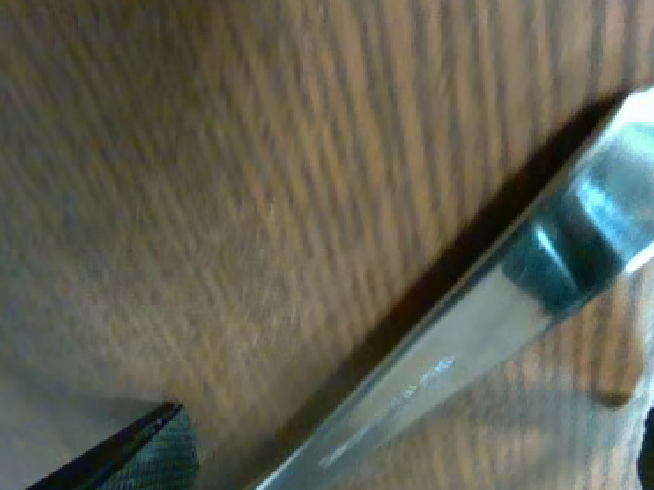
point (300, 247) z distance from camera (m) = 0.078
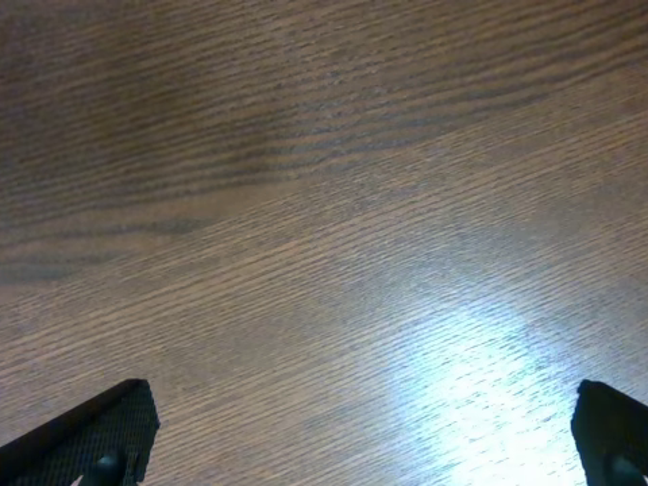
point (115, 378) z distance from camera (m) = 0.186
